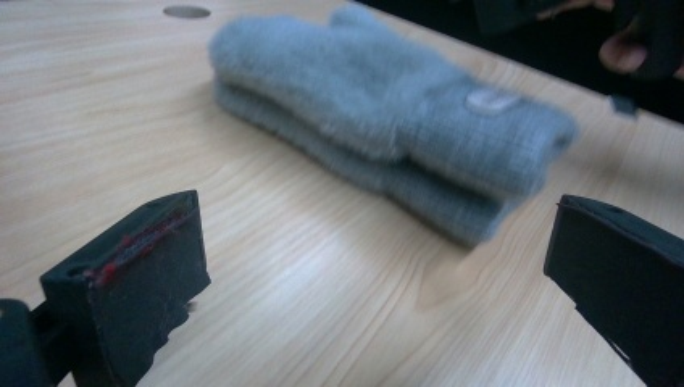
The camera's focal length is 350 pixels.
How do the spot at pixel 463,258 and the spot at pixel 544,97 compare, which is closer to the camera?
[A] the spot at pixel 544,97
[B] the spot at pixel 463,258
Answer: [B] the spot at pixel 463,258
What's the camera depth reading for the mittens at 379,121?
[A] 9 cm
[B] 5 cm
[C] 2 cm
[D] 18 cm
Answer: [D] 18 cm
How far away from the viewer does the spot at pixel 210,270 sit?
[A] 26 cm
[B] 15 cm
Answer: [B] 15 cm
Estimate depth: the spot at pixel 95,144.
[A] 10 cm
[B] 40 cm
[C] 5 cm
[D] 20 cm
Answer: [D] 20 cm
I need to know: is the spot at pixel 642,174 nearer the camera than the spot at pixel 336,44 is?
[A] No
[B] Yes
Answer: [A] No
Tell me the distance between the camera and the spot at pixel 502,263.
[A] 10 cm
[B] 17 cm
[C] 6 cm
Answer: [B] 17 cm
